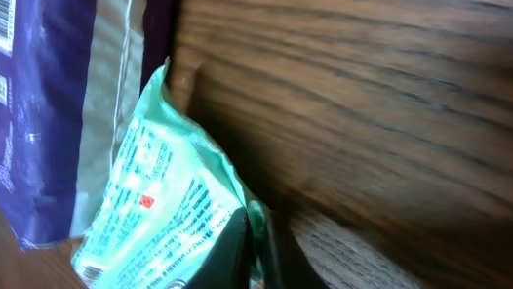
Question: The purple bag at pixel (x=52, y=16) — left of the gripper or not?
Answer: yep

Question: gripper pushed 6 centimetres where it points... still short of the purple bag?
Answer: nope

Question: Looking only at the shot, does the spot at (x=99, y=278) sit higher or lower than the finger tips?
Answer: lower

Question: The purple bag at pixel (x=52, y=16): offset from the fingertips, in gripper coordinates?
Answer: left 6.4 centimetres / up 5.8 centimetres / forward 2.9 centimetres

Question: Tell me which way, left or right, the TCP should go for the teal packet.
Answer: left

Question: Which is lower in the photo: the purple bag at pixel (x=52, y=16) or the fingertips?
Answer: the fingertips

